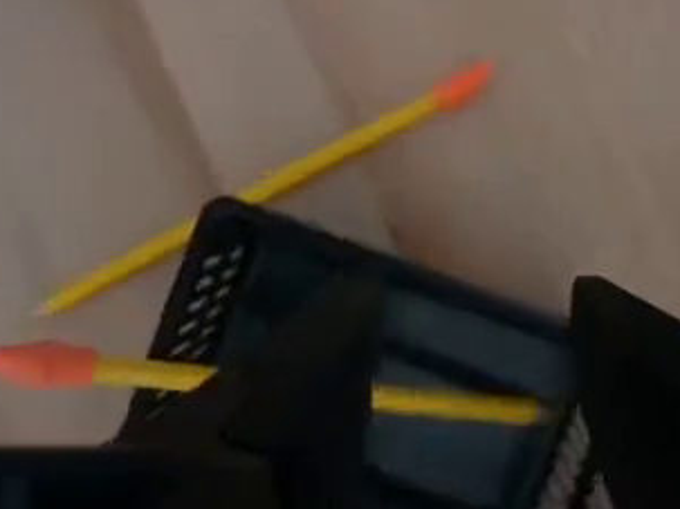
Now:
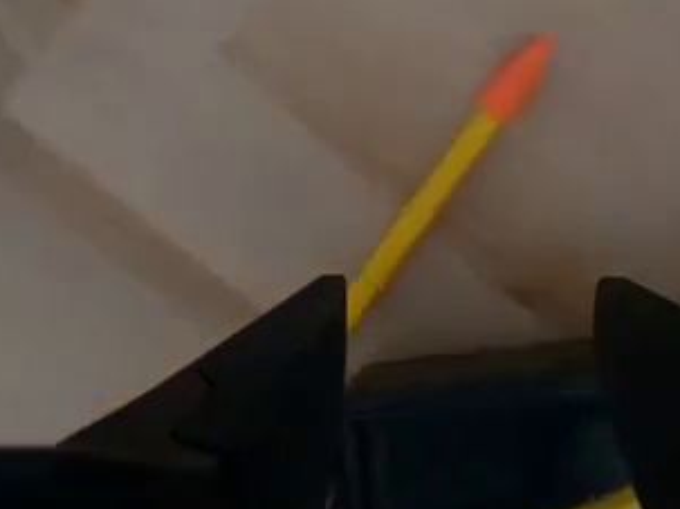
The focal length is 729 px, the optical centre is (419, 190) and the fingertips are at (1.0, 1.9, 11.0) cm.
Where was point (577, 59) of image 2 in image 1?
[506, 89]
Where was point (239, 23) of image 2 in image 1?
out of view
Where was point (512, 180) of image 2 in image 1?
[425, 150]
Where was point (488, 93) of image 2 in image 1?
[437, 87]
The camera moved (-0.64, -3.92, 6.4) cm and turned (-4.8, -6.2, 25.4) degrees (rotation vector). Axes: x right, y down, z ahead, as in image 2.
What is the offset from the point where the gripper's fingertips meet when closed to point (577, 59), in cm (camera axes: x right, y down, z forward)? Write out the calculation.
Same point in image 1: (506, 89)
Lens distortion: small
Without the rotation = (506, 89) rotated by (4.8, 6.2, -25.4) degrees = (519, -20)
Parallax in y = -20 - 59 = -79 px
Pixels from centre = -20 - 190 = -210 px
Depth = (focal length * move down - pixels from centre * move ahead) / parallax = (729 * (-3.92) - (-210) * 6.4) / (-79) = (-2857.68 - (-1344)) / (-79) = -1513.68 / (-79) = 19.2 cm
Right of the camera = (x - centre x) * depth / focal length = (577 - 419) * 19.2 / 729 = 4.2 cm
Down from the camera = (y - centre y) * depth / focal length = (59 - 190) * 19.2 / 729 = -3.5 cm
Offset = (right, down, depth) - fingertips = (4.2, -3.5, 19.2) - (1.0, 1.9, 11.0) = (3.2, -5.4, 8.2) cm
Between the fingers? no
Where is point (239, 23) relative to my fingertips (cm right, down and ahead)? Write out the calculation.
Same point in image 1: out of view, so can't triangulate
Depth by eye ~ 18.7 cm
Right of the camera = (x - centre x) * depth / focal length = (239 - 419) * 18.7 / 729 = -4.6 cm
Down from the camera = (y - centre y) * depth / focal length = (23 - 190) * 18.7 / 729 = -4.3 cm
Offset = (right, down, depth) - fingertips = (-4.6, -4.3, 18.7) - (1.0, 1.9, 11.0) = (-5.6, -6.2, 7.7) cm
Between the fingers? no
